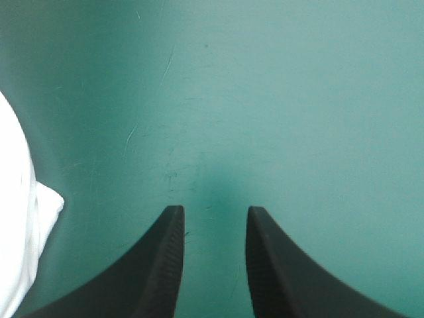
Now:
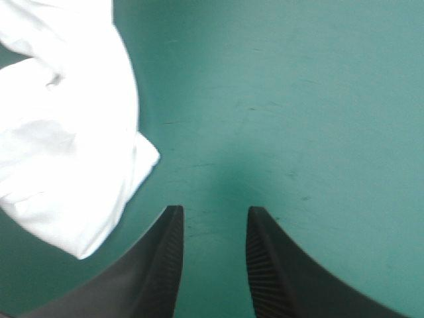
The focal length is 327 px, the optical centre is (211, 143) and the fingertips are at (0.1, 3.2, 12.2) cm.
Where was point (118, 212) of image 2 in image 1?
[33, 267]
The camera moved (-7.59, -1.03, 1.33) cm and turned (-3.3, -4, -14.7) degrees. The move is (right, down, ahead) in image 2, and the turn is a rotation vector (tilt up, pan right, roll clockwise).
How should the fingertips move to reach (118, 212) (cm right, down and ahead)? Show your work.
In image 1: (33, 267)
Lens distortion: small
Without the rotation = (33, 267) rotated by (3.3, 4, 14.7) degrees = (42, 199)
Parallax in x = 42 - 118 = -76 px
Pixels from centre = 42 - 211 = -169 px
Depth = (focal length · move right - pixels from centre · move ahead) / parallax = (327 · (-7.59) - (-169) · 1.33) / (-76) = (-2481.93 - (-224.77)) / (-76) = -2257.16 / (-76) = 29.7 cm
Right of the camera ≈ -8.3 cm
Down from the camera ≈ 6.2 cm
Offset = (right, down, depth) - fingertips = (-8.3, 6.2, 29.7) - (0.1, 3.2, 12.2) = (-8.4, 3.0, 17.5) cm
Would closing now pinch that exact spot? no
